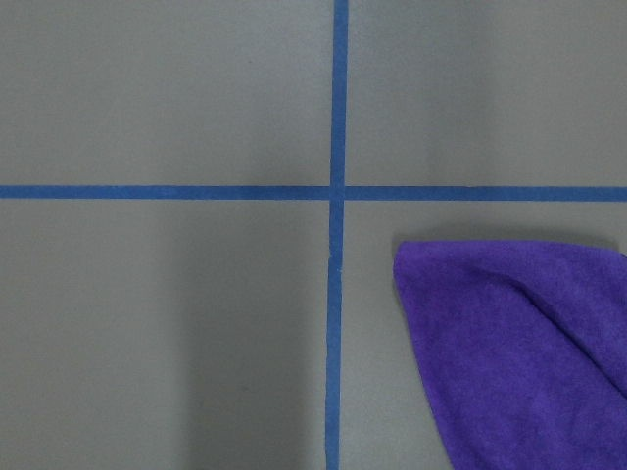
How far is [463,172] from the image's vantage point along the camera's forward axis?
306mm

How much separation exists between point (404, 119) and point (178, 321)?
0.212 m

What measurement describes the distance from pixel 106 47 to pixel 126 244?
14.4 cm

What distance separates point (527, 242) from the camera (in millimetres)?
288

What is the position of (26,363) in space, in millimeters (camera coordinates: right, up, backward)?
(-213, -96, -334)

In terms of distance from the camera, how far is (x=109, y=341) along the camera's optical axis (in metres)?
0.328

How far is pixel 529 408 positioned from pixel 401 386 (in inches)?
3.34

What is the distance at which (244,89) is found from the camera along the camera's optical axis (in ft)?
1.047

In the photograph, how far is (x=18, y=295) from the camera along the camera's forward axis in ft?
1.098

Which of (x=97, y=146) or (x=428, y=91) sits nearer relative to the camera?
(x=428, y=91)

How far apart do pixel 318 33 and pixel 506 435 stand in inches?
11.86

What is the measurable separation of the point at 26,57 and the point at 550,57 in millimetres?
372

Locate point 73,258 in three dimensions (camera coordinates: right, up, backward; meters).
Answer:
(-0.176, -0.019, -0.331)

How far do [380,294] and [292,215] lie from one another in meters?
0.082

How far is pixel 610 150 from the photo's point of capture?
0.297 meters

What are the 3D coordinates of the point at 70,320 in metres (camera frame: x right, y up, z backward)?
(-0.179, -0.064, -0.331)

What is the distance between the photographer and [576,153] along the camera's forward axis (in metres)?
0.299

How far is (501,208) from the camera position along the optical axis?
0.305 meters

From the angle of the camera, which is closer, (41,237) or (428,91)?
(428,91)

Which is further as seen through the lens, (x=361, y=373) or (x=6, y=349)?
(x=6, y=349)

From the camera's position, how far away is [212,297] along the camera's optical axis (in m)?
0.321
